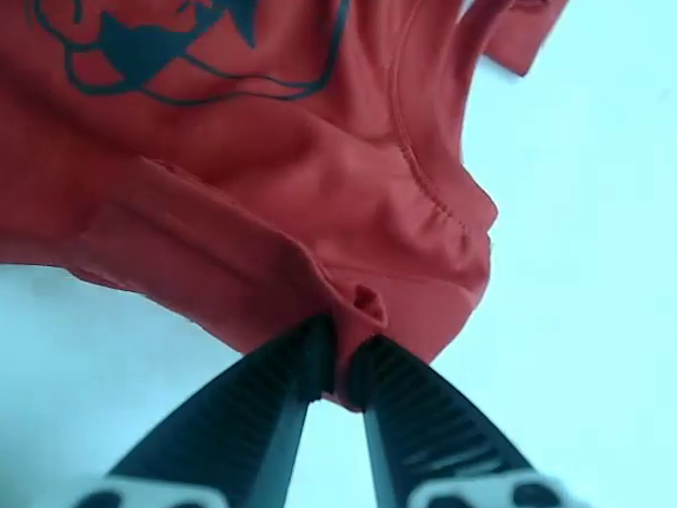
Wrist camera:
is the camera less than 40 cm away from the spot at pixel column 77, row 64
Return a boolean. true
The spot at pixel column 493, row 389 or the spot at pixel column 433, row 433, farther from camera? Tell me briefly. The spot at pixel column 493, row 389, by depth.
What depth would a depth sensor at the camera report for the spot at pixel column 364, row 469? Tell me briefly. Its depth is about 23.3 cm.
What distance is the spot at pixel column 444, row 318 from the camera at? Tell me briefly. The spot at pixel column 444, row 318 sits about 20.9 cm away.
